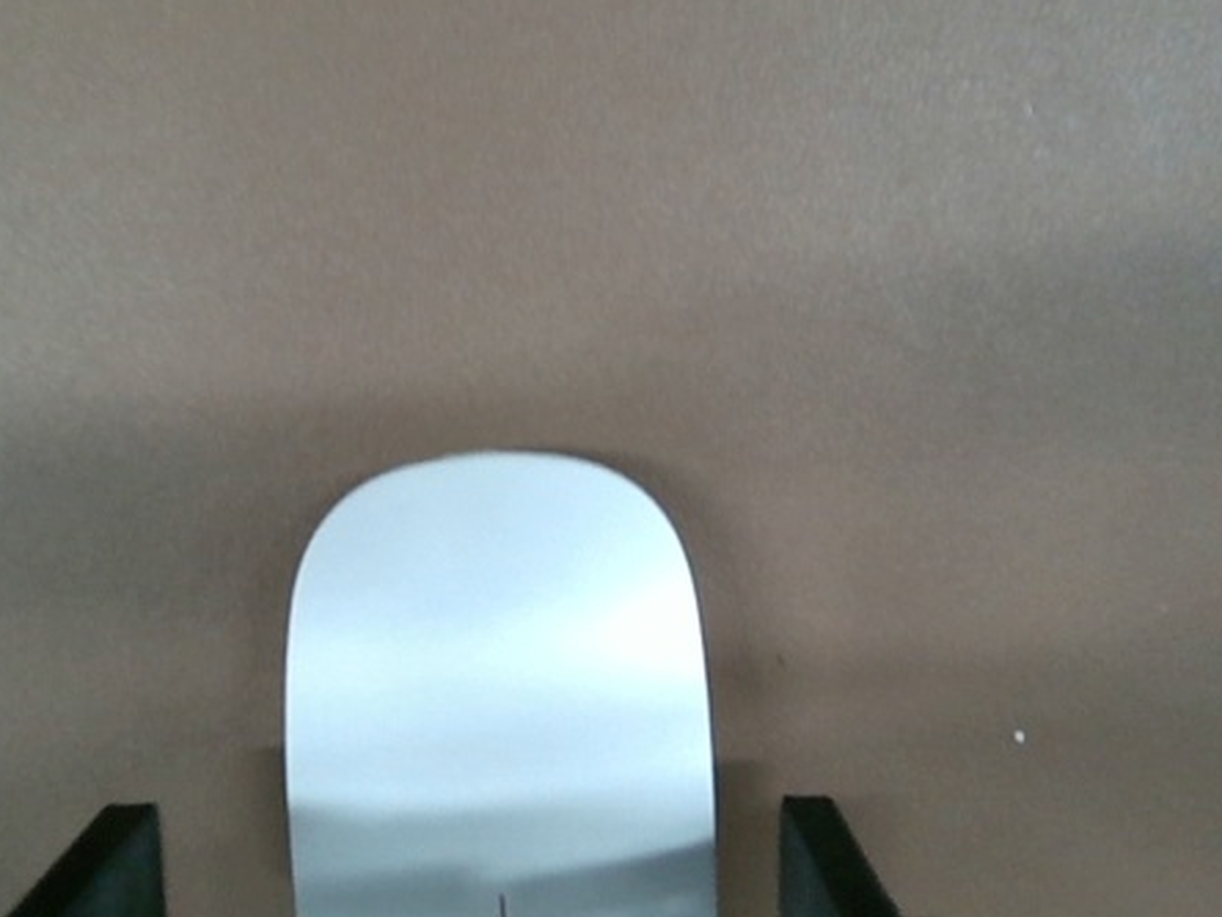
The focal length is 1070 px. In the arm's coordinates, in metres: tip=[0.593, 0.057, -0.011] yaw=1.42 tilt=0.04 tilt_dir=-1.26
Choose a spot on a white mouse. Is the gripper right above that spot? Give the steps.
White mouse: at (502, 769)
Spot straight below the gripper: (475, 822)
Offset right in the picture: about 0.005 m
Offset up in the picture: about 0.014 m
Picture right, in the arm's axes = (cos(yaw), sin(yaw)) = (cos(1.42), sin(1.42)) = (0.150, 0.989)
Picture up, in the arm's axes = (-sin(yaw), cos(yaw)) = (-0.989, 0.150)
Move = offset right * picture right + offset up * picture up = 0.005 * (0.150, 0.989) + 0.014 * (-0.989, 0.150) = (-0.013, 0.007) m
New position = tip + move = (0.593, 0.057) + (-0.013, 0.007) = (0.580, 0.064) m
Length of the move = sqrt((-0.013)^2 + 0.007^2) = 0.015 m
Lined up (within 0.02 m)? 0.015 < 0.02, so yes
